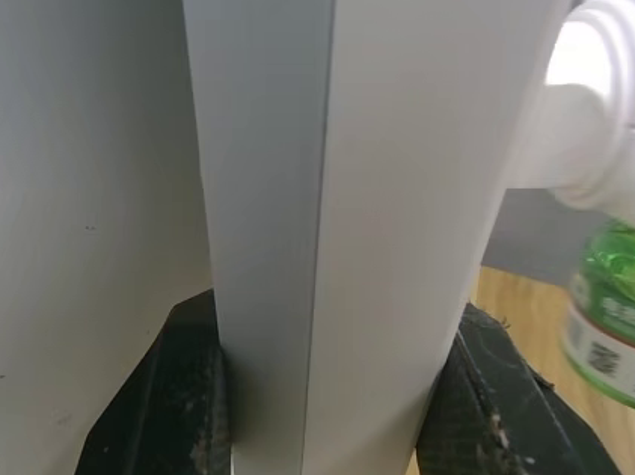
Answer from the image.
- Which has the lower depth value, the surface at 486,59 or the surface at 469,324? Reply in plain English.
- Of the surface at 486,59 and the surface at 469,324, the camera is closer to the surface at 486,59.
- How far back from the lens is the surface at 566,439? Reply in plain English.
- Along the camera's viewing axis, the surface at 566,439 is 6.3 centimetres out.
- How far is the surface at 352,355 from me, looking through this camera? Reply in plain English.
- The distance from the camera to the surface at 352,355 comes out to 7.0 centimetres.
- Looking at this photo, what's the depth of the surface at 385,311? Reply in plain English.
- Along the camera's viewing axis, the surface at 385,311 is 6.7 centimetres out.
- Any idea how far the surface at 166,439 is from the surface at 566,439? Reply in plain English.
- Measured in 3D, the distance from the surface at 166,439 to the surface at 566,439 is 4.1 centimetres.
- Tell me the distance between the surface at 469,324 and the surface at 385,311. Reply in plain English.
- From the surface at 469,324 to the surface at 385,311 it is 1.7 centimetres.
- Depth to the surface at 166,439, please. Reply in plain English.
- Seen from the camera, the surface at 166,439 lies at a depth of 5.9 centimetres.
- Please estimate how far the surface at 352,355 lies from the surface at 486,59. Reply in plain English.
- Taking depth into account, the surface at 352,355 and the surface at 486,59 are 3.5 centimetres apart.
